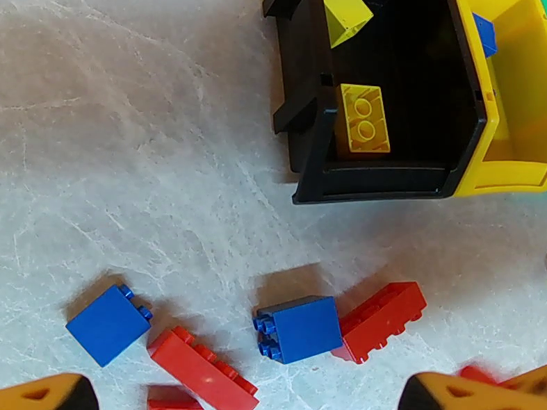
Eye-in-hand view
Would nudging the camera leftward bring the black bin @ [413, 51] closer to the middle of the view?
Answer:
No.
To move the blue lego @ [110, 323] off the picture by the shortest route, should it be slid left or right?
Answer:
Left.
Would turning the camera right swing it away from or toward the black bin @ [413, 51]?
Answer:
Toward.
